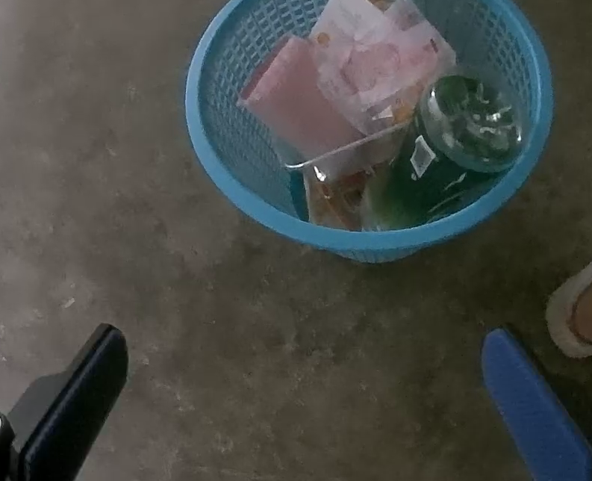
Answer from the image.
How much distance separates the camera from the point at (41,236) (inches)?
21.6 in
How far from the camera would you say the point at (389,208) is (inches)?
13.6 in
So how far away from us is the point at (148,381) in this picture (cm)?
47.5 cm
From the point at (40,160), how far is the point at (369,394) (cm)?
53.1 cm
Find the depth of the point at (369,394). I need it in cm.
43.5 cm
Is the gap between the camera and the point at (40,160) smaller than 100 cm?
Yes
